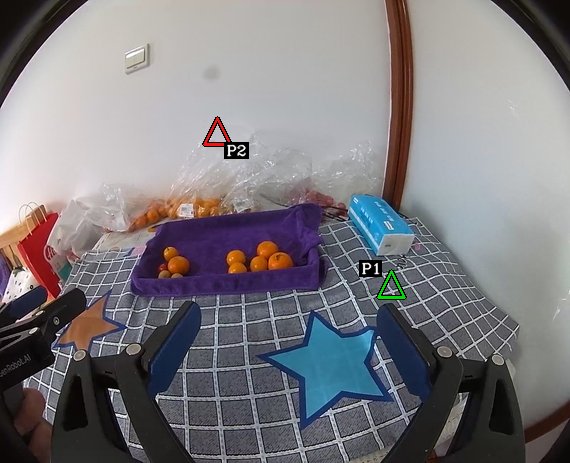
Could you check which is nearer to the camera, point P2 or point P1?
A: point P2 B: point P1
B
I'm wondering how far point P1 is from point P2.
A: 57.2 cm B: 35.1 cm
A
